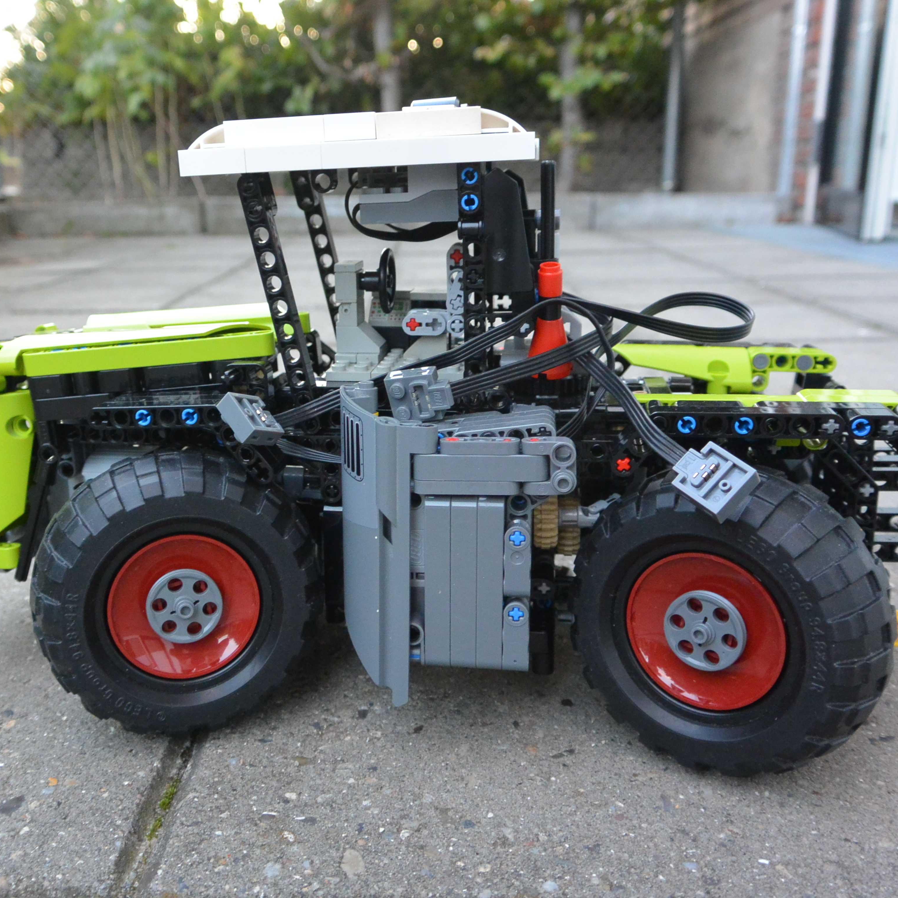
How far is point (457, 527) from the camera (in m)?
0.294
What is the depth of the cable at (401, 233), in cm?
34.6
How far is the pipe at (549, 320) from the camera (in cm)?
35.4
